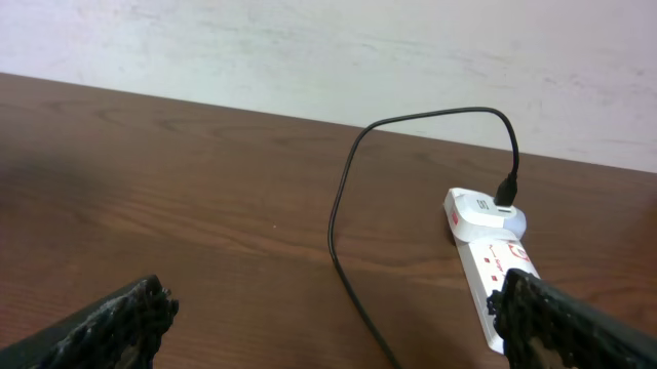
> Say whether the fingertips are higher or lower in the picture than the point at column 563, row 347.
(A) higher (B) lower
(A) higher
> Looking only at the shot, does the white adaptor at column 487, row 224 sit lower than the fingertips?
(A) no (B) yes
(A) no
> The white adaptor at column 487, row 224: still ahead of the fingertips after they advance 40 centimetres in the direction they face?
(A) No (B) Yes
(A) No
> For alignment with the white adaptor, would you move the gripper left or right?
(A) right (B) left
(A) right
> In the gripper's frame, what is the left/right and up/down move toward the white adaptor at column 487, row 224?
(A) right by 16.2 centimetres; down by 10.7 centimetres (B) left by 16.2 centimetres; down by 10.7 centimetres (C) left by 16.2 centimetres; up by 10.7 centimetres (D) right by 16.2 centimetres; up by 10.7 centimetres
(A) right by 16.2 centimetres; down by 10.7 centimetres
